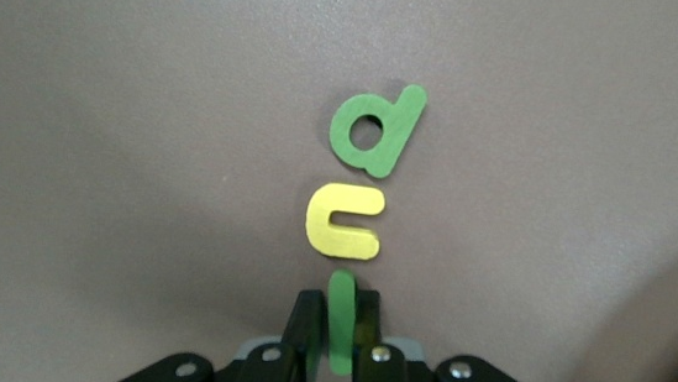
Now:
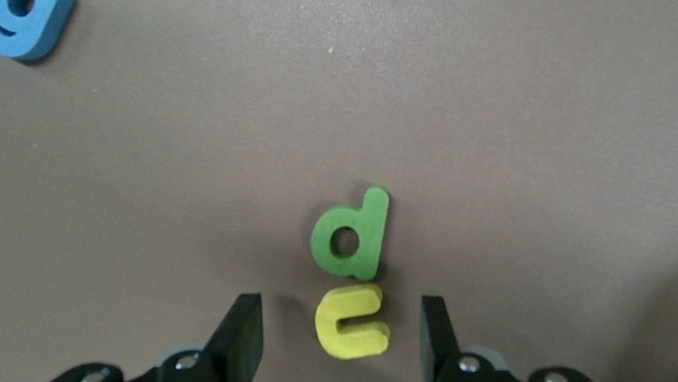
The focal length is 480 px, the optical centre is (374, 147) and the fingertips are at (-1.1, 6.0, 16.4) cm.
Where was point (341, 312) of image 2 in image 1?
[339, 204]
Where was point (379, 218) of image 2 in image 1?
[411, 117]
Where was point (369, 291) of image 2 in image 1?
[376, 191]
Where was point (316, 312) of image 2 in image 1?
[313, 195]
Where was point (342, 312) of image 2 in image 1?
[340, 205]
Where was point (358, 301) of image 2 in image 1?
[360, 198]
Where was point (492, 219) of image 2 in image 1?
[519, 157]
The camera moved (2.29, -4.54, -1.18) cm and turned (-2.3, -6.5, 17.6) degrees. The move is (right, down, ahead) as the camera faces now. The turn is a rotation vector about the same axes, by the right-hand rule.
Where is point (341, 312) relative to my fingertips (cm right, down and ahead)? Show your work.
In image 1: (339, 204)
Lens distortion: small
Without the rotation = (339, 204) rotated by (2.3, 6.5, -17.6) degrees = (409, 184)
Disparity in y = 184 - 312 = -128 px
Pixels from centre = 184 - 147 = 37 px
Depth = (focal length · move down - pixels from centre · move ahead) / disparity = (480 · (-4.54) - 37 · (-1.18)) / (-128) = (-2179.2 - (-43.66)) / (-128) = -2135.54 / (-128) = 16.7 cm
Right of the camera = (x - centre x) · depth / focal length = (341 - 374) · 16.7 / 480 = -1.1 cm
Down from the camera = (y - centre y) · depth / focal length = (312 - 147) · 16.7 / 480 = 5.7 cm
From the fingertips = (right, down, depth) - fingertips = (-1.1, 5.7, 16.7) - (-1.1, 6.0, 16.4) = (0.0, -0.3, 0.3) cm
If I closed now, would that point be between the fingertips? yes
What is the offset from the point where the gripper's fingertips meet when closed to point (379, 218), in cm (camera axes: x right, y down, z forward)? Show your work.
In image 1: (411, 117)
Lens distortion: small
Without the rotation = (411, 117) rotated by (2.3, 6.5, -17.6) degrees = (452, 79)
Disparity in y = 79 - 218 = -139 px
Pixels from centre = 79 - 147 = -68 px
Depth = (focal length · move down - pixels from centre · move ahead) / disparity = (480 · (-4.54) - (-68) · (-1.18)) / (-139) = (-2179.2 - 80.24) / (-139) = -2259.44 / (-139) = 16.3 cm
Right of the camera = (x - centre x) · depth / focal length = (379 - 374) · 16.3 / 480 = 0.2 cm
Down from the camera = (y - centre y) · depth / focal length = (218 - 147) · 16.3 / 480 = 2.4 cm
From the fingertips = (right, down, depth) - fingertips = (0.2, 2.4, 16.3) - (-1.1, 6.0, 16.4) = (1.3, -3.6, -0.1) cm
If I closed now, would that point be between the fingertips? no
